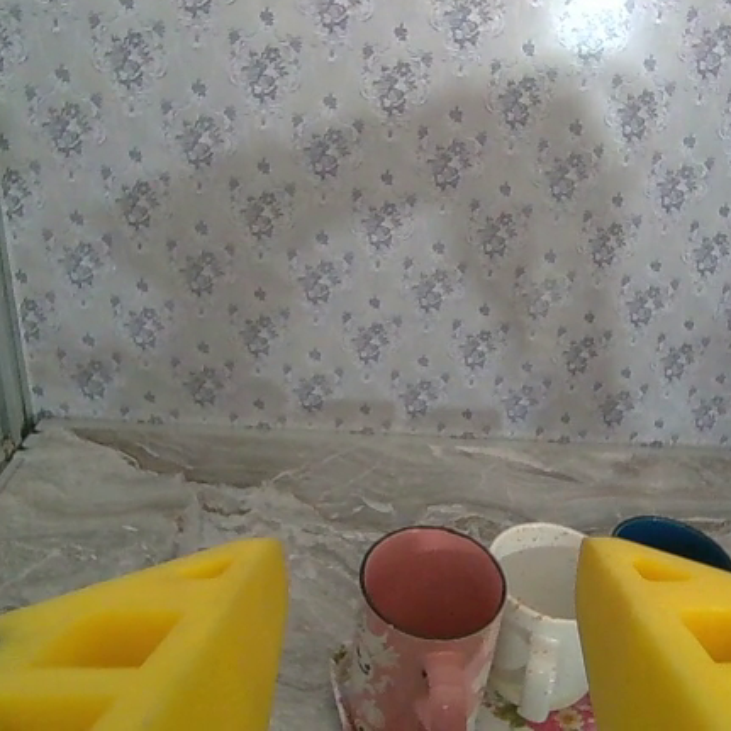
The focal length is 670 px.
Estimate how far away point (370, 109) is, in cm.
60.9
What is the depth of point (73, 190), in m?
0.615
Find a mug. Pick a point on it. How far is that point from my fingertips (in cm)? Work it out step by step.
Where the fingertips would meet: pixel (431, 575), depth ≈ 9.3 cm
Mug: pixel (431, 582), depth ≈ 42.6 cm
Ahead = object depth - fingertip depth = 42.6 - 9.3 = 33.3 cm
Right of the fingertips ≈ 0.5 cm
Down from the fingertips ≈ 13.0 cm
Distance = √(ahead² + right² + down²) = √(33.3² + 0.5² + 13.0²) = 35.8 cm
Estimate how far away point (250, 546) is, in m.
0.086
